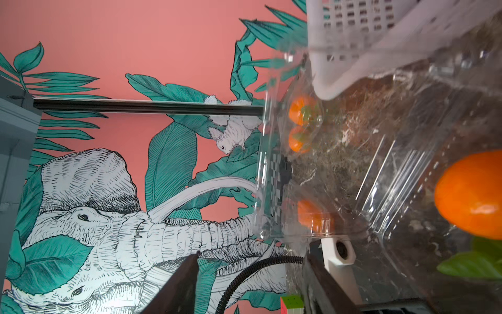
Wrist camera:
**Question:** From the gripper camera's point of view, where exactly is the green leaf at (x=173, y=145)? Please answer with x, y, z in m using the axes x right, y down, z forward.
**Answer:** (-0.308, -0.060, 0.722)

